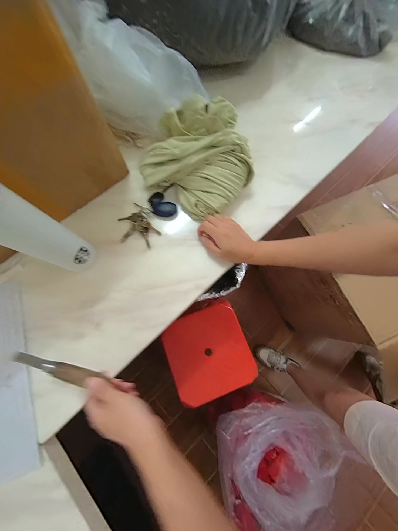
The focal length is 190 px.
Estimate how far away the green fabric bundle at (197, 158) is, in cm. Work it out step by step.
Edges: (222, 97), (157, 191)
Physical span ~ 25.3 cm
Span in pixels = sqrt((222 - 157)**2 + (191 - 97)**2) = 114 px
Distance from the camera = focal length * physical span / span in pixels = 190 * 25.3 / 114 = 42.2 cm
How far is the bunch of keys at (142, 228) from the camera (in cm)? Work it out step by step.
Edges: (148, 207), (148, 249)
Physical span ~ 9.5 cm
Span in pixels = 249 - 207 = 42 px
Distance from the camera = focal length * physical span / span in pixels = 190 * 9.5 / 42 = 43.0 cm
